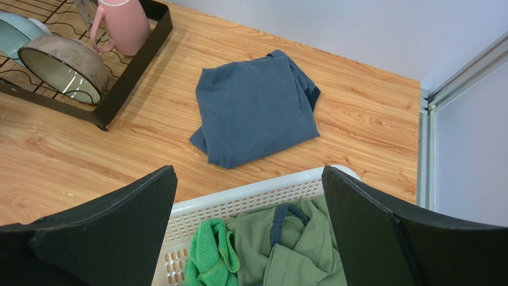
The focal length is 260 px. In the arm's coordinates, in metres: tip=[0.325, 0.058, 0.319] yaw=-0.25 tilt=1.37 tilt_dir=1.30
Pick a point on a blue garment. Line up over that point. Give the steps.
Blue garment: at (256, 94)
Going straight down, the gripper lands at: (232, 233)
Gap right in the image ≈ 0.039 m
Gap up in the image ≈ 0.258 m
Image right, in the arm's axes = (cos(yaw), sin(yaw)) = (cos(-0.25), sin(-0.25)) = (0.969, -0.247)
Image up, in the arm's axes = (-sin(yaw), cos(yaw)) = (0.247, 0.969)
Move = gap right × image right + gap up × image up = 0.039 × (0.969, -0.247) + 0.258 × (0.247, 0.969) = (0.102, 0.240) m
Target = tip + move = (0.325, 0.058) + (0.102, 0.240) = (0.427, 0.298) m
Length of the move = √(0.102² + 0.240²) = 0.261 m
Lined up before the move (within 0.02 m)? 0.261 ≥ 0.02, so no
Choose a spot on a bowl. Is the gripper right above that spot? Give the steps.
Bowl: at (57, 57)
Going straight down, the gripper lands at: (232, 233)
Gap right in the image ≈ -0.268 m
Gap up in the image ≈ 0.229 m
Image right, in the arm's axes = (cos(yaw), sin(yaw)) = (cos(-0.25), sin(-0.25)) = (0.969, -0.247)
Image up, in the arm's axes = (-sin(yaw), cos(yaw)) = (0.247, 0.969)
Move = gap right × image right + gap up × image up = -0.268 × (0.969, -0.247) + 0.229 × (0.247, 0.969) = (-0.203, 0.288) m
Target = tip + move = (0.325, 0.058) + (-0.203, 0.288) = (0.122, 0.346) m
Length of the move = √((-0.203)² + 0.288²) = 0.352 m
Lined up (within 0.02 m)? 0.352 ≥ 0.02, so no
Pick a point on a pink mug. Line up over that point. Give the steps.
Pink mug: at (122, 14)
Going straight down, the gripper lands at: (232, 233)
Gap right in the image ≈ -0.209 m
Gap up in the image ≈ 0.353 m
Image right, in the arm's axes = (cos(yaw), sin(yaw)) = (cos(-0.25), sin(-0.25)) = (0.969, -0.247)
Image up, in the arm's axes = (-sin(yaw), cos(yaw)) = (0.247, 0.969)
Move = gap right × image right + gap up × image up = -0.209 × (0.969, -0.247) + 0.353 × (0.247, 0.969) = (-0.115, 0.394) m
Target = tip + move = (0.325, 0.058) + (-0.115, 0.394) = (0.210, 0.452) m
Length of the move = √((-0.115)² + 0.394²) = 0.410 m
Lined up before the move (within 0.02 m)? 0.410 ≥ 0.02, so no
